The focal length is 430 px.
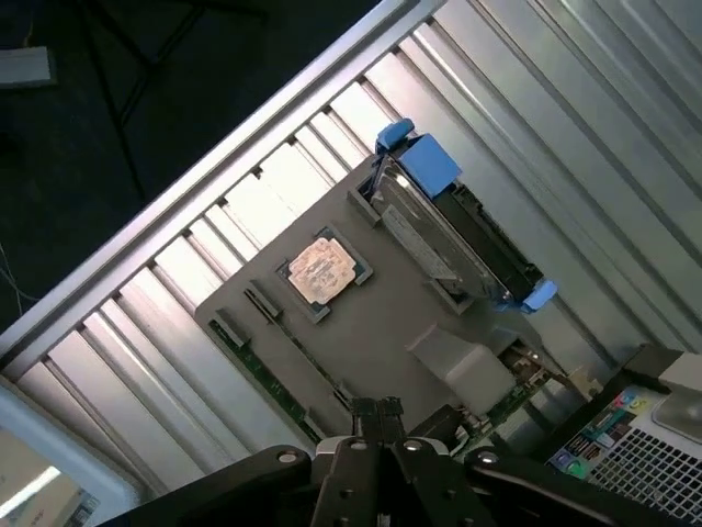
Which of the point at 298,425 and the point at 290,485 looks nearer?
the point at 290,485

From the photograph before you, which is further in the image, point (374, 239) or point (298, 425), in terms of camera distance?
point (374, 239)

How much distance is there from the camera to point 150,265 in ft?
1.21

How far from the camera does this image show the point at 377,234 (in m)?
0.36

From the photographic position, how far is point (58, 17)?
1.18 m

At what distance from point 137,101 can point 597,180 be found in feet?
3.84

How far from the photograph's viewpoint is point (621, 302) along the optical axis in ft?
1.22

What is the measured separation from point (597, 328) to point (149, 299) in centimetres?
38.5

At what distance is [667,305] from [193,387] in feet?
1.36

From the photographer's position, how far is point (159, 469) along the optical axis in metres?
0.36

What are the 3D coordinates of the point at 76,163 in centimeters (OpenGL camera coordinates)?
(-74.7, 28.9, -116.7)

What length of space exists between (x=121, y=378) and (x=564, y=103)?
0.45 m

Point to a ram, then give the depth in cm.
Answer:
(263,377), 33.9 cm

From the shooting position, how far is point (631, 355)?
36.9cm

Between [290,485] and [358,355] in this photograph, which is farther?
[358,355]

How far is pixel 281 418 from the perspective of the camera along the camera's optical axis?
1.188 feet

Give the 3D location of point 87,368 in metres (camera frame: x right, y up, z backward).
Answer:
(-0.222, -0.084, -0.361)

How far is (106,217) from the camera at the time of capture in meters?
1.16
